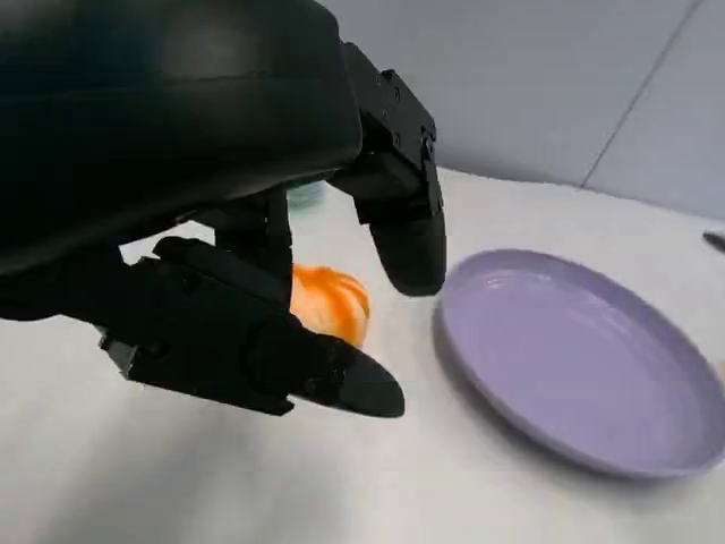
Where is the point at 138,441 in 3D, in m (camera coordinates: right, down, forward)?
(-0.107, 0.078, 0.206)

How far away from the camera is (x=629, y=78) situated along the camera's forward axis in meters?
0.492

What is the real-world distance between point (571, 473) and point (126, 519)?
0.224m

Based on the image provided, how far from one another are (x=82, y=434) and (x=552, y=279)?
33.9 cm

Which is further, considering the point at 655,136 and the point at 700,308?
the point at 655,136

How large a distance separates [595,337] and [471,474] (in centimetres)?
16.7

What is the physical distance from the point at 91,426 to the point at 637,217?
58.4 centimetres

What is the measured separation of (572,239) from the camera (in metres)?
0.451

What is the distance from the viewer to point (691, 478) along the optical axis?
0.876ft

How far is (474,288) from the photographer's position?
345 millimetres

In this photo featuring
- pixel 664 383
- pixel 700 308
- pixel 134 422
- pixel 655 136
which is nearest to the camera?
pixel 134 422

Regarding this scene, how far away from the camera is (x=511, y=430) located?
25.9 centimetres

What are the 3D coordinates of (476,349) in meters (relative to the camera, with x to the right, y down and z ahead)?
(0.071, 0.051, 0.297)

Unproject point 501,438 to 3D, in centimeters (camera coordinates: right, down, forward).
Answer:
(7.6, 9.4, 25.4)

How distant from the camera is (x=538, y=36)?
1.544 ft

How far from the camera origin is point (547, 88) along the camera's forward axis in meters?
0.506

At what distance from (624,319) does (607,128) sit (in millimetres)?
289

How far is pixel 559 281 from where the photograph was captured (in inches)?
14.67

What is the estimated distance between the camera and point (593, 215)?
508 mm

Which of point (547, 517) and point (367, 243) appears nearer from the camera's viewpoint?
point (547, 517)

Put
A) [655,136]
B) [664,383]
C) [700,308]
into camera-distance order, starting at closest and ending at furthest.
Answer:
[664,383], [700,308], [655,136]

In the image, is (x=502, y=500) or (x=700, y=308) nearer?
(x=502, y=500)

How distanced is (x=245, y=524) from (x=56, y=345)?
0.448 feet
